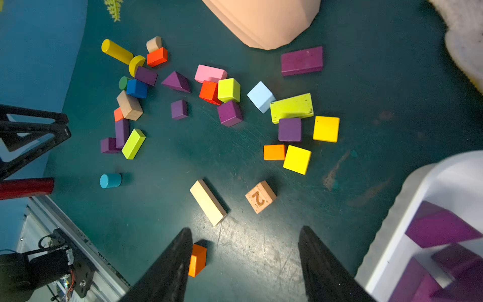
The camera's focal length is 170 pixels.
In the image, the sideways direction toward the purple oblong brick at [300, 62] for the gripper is right.
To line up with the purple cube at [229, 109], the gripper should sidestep left.
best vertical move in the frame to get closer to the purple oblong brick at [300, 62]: up
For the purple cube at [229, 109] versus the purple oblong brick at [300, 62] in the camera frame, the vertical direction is down.
